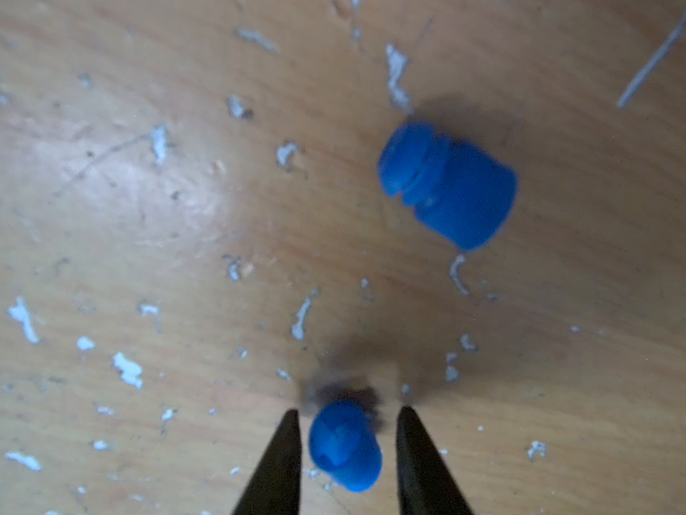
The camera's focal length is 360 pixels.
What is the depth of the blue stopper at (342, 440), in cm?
9.2
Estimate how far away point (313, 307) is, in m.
0.08
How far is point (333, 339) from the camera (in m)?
0.09
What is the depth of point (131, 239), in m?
0.07
